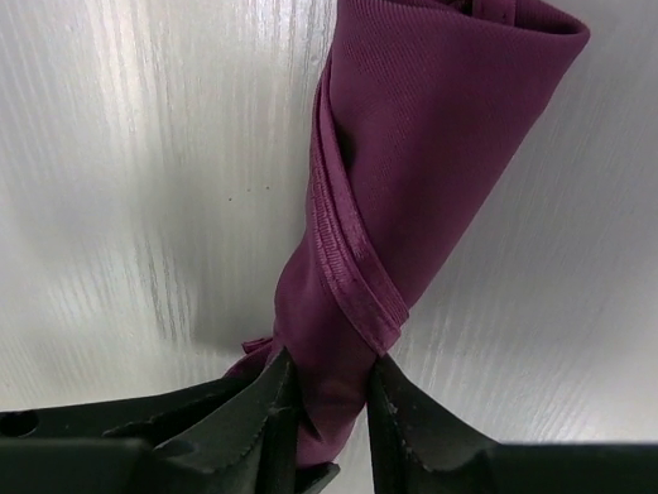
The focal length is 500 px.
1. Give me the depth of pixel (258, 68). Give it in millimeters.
121mm.
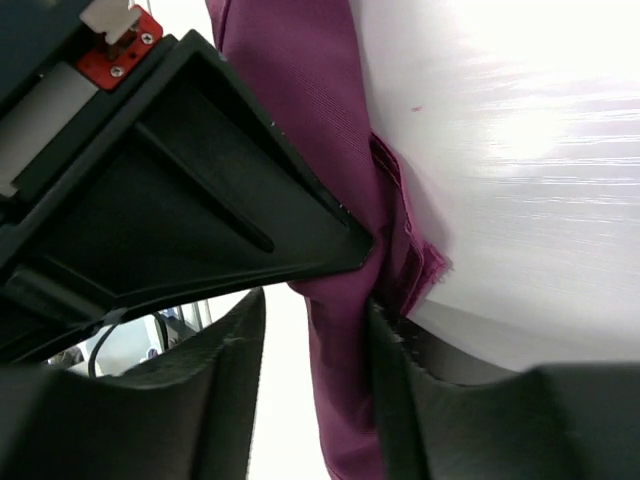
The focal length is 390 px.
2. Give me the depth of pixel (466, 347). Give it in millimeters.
128mm.
